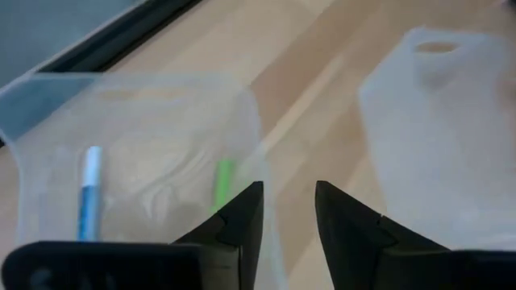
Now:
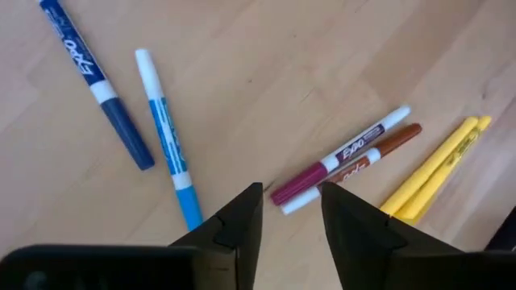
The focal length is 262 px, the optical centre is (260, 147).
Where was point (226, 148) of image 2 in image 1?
out of view
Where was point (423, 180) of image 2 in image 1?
out of view
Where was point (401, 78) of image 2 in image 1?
out of view
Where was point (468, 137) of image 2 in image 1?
out of view
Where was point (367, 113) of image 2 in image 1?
out of view
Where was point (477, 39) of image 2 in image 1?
out of view
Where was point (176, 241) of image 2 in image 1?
on the gripper
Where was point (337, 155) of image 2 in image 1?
out of view
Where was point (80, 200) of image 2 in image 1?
out of view
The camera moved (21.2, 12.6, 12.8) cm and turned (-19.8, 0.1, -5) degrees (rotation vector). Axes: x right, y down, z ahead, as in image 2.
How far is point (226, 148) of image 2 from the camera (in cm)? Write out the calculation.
In image 1: out of view, so can't triangulate
Estimated depth ≈ 18.5 cm
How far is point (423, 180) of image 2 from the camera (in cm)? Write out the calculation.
In image 1: out of view, so can't triangulate
Estimated depth ≈ 22.7 cm
